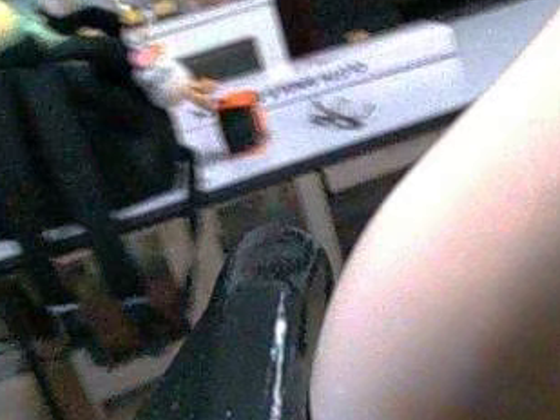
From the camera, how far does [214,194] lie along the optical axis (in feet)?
3.070

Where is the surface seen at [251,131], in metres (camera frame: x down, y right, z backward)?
(-0.107, -0.038, -1.007)

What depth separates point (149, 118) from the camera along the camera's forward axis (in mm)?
908

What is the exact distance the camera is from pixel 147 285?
883mm

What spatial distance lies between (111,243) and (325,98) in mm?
456

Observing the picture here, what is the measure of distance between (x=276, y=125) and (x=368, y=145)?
0.610ft

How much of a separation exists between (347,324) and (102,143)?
84.7cm

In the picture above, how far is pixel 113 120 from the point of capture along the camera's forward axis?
2.877 feet

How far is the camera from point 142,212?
902 mm

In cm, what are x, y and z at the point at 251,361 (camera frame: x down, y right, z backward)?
(1.3, -0.2, -6.4)

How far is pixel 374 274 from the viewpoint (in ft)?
0.194

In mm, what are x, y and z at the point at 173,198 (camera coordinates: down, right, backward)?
(-15, -130, -919)

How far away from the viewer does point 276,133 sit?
107.1 cm

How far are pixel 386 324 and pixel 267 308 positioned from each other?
0.053 feet

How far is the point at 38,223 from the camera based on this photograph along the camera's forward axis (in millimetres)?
850

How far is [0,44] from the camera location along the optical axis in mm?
823
